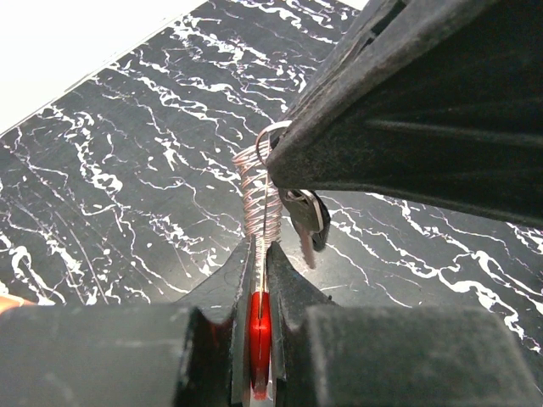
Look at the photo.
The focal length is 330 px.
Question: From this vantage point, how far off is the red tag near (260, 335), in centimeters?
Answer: approx. 7.7 cm

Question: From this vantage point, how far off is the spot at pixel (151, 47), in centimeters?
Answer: approx. 55.6 cm

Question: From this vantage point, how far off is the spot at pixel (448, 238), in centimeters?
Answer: approx. 39.1 cm

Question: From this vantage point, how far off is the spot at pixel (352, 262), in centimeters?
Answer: approx. 37.6 cm

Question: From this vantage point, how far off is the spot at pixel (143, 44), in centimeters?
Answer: approx. 55.9 cm

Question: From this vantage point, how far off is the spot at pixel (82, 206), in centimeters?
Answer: approx. 40.9 cm

